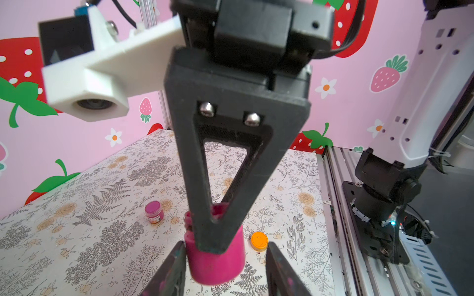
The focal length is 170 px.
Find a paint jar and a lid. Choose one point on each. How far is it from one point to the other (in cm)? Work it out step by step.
Paint jar: at (153, 211), depth ≈ 34.4 cm
Lid: at (259, 241), depth ≈ 30.8 cm
Offset in the image plane ≈ 21.6 cm
Depth offset = 34.4 - 30.8 = 3.6 cm
Total distance = sqrt(offset in the image plane^2 + depth offset^2) = sqrt(21.6^2 + 3.6^2) = 21.9 cm
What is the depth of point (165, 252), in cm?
30.5
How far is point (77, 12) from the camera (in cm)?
8.5
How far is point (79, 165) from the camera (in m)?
0.51
